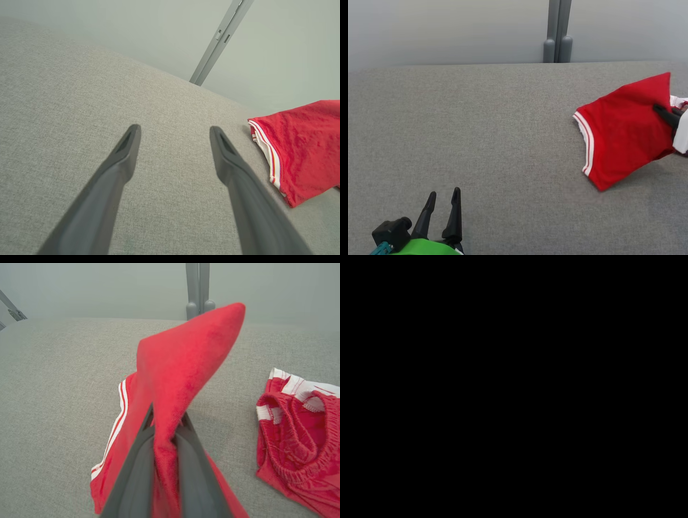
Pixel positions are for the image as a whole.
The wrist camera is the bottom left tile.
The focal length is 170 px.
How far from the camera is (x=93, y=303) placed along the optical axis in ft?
2.031

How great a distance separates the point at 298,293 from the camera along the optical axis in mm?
453

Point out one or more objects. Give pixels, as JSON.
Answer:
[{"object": "red cloth", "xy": [181, 369]}]

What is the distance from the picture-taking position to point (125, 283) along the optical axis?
524 mm

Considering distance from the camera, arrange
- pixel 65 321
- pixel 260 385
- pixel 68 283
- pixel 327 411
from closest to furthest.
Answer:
pixel 327 411, pixel 260 385, pixel 65 321, pixel 68 283

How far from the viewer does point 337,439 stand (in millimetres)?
164

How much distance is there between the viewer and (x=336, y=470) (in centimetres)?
16.2

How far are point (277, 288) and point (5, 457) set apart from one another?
26.77 inches

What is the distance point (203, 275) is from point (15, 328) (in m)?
0.531

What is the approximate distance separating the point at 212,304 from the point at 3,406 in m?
0.574

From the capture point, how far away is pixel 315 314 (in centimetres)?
48.7

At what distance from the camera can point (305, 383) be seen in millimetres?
220

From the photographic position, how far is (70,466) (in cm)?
22.5

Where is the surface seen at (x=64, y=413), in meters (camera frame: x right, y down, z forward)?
(-0.166, 0.036, 0.265)

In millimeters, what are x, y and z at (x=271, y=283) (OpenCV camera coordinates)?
(261, -275, 450)

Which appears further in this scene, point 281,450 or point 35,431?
point 35,431

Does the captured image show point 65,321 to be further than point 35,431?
Yes

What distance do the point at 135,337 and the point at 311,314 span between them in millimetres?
495
